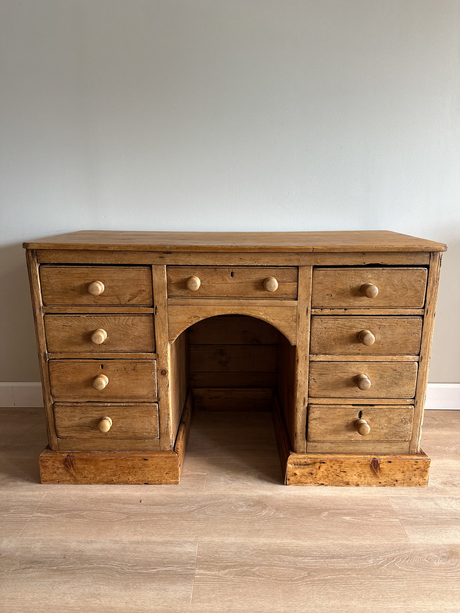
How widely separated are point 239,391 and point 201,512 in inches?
30.3

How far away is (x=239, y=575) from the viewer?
3.87 feet

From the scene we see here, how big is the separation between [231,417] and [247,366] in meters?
0.27

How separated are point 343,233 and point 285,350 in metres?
0.57

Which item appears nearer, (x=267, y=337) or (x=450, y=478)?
(x=450, y=478)

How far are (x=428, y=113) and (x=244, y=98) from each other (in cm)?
82

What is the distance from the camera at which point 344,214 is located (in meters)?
1.94

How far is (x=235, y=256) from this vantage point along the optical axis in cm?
142

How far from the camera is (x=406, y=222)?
194cm

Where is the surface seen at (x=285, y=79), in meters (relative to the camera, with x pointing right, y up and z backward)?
(0.25, 1.00, -1.82)

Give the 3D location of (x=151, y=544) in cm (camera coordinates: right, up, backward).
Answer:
(-25, -74, -129)

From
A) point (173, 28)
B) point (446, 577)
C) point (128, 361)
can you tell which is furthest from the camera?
point (173, 28)

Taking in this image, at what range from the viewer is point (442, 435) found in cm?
190

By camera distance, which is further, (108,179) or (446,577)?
(108,179)

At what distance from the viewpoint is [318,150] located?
188 cm

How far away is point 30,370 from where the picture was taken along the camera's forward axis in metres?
2.13

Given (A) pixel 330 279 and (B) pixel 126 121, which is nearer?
(A) pixel 330 279

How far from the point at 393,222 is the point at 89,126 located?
1470 mm

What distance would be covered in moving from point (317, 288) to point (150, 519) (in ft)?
3.18

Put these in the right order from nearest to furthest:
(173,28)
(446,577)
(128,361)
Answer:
(446,577) → (128,361) → (173,28)

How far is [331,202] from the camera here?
6.32 feet

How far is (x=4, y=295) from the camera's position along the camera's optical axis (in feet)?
6.73

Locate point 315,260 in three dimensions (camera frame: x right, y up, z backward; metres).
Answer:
(0.29, 0.16, -1.42)
